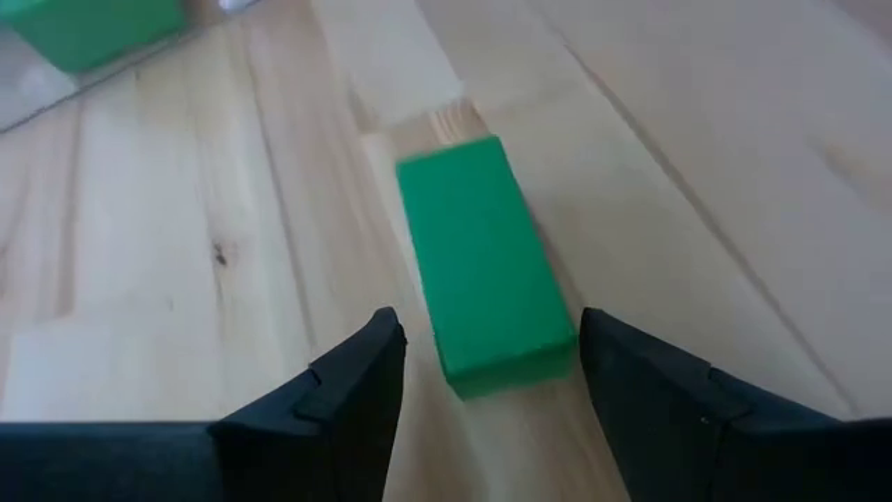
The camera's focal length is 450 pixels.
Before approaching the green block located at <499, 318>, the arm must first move 0.1 centimeters right and 0.9 centimeters up.
